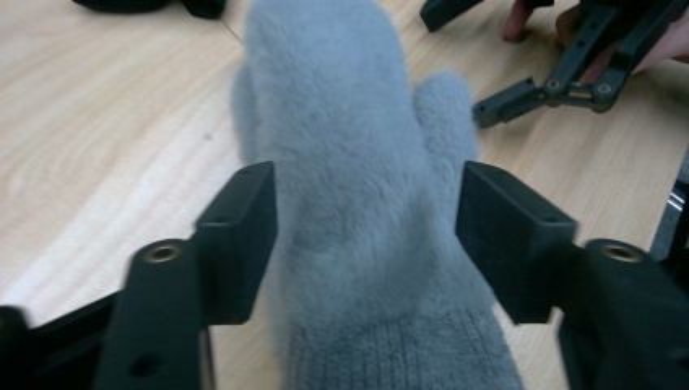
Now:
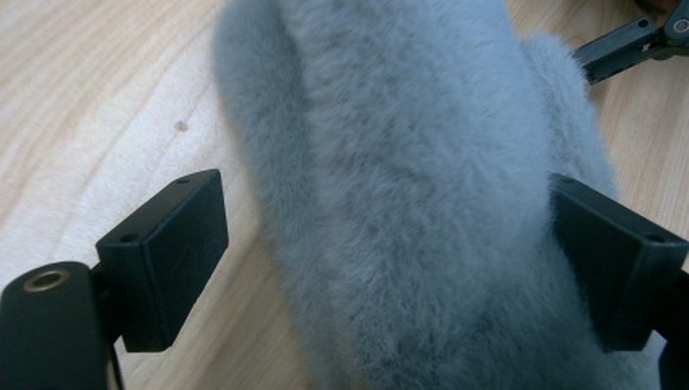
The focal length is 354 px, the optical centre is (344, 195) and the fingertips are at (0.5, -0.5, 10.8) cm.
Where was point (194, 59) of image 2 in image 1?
[220, 95]
